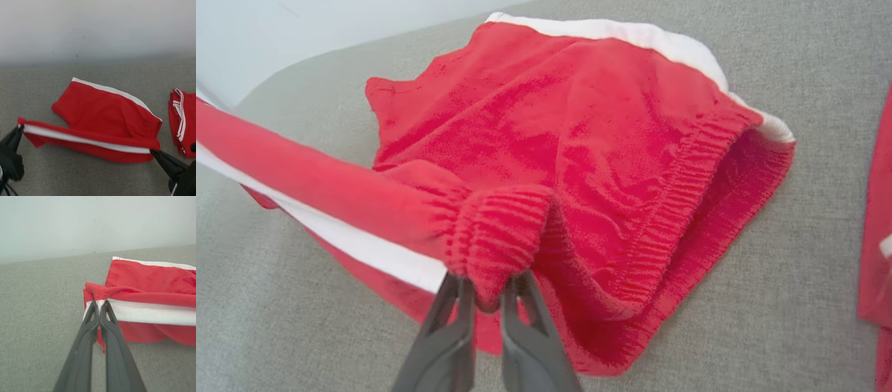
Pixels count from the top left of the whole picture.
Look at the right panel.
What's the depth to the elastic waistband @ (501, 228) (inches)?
3.8

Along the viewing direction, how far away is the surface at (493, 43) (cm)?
32.0

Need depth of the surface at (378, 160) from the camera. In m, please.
0.277

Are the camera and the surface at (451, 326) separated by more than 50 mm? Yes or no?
yes

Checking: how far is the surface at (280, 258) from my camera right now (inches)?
11.1

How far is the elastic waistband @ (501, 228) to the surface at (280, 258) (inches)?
10.1

